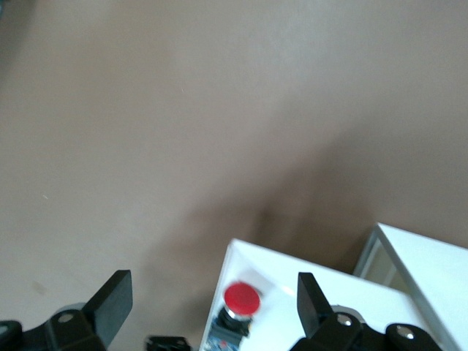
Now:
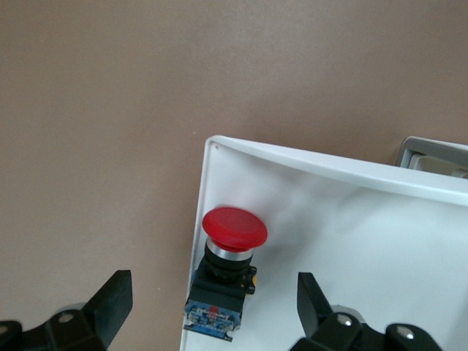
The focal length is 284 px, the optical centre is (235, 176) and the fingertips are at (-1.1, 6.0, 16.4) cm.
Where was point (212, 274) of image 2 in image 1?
[225, 323]
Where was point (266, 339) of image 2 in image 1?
out of view
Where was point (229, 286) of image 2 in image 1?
[234, 332]
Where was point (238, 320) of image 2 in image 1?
[236, 349]
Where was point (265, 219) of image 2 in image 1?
[260, 294]
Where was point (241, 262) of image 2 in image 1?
[242, 321]
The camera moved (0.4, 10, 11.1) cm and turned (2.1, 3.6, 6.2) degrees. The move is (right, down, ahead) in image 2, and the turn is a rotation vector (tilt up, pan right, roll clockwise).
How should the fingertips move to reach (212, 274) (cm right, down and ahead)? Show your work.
Same point in image 1: (225, 323)
Lens distortion: small
Without the rotation = (225, 323) rotated by (-2.1, -3.6, -6.2) degrees = (224, 338)
Shift in y = 338 − 274 = 64 px
Pixels from centre = 338 − 176 = 162 px
Depth = (focal length × move down − pixels from centre × move ahead) / shift = (284 × 10 − 162 × 11.1) / 64 = (2840 − 1798.2) / 64 = 1041.8 / 64 = 16.3 cm
Right of the camera = (x − centre x) × depth / focal length = (212 − 235) × 16.3 / 284 = -1.3 cm
Down from the camera = (y − centre y) × depth / focal length = (274 − 176) × 16.3 / 284 = 5.6 cm
From the fingertips = (right, down, depth) − fingertips = (-1.3, 5.6, 16.3) − (-1.1, 6.0, 16.4) = (-0.2, -0.4, -0.1) cm
Between the fingers? yes
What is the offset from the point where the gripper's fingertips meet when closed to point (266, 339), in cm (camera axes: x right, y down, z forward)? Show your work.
Same point in image 1: out of view, so can't triangulate
Estimated depth ≈ 20.3 cm
Right of the camera = (x − centre x) × depth / focal length = (266 − 235) × 20.3 / 284 = 2.2 cm
Down from the camera = (y − centre y) × depth / focal length = (339 − 176) × 20.3 / 284 = 11.7 cm
From the fingertips = (right, down, depth) − fingertips = (2.2, 11.7, 20.3) − (-1.1, 6.0, 16.4) = (3.3, 5.7, 3.9) cm
Between the fingers? no
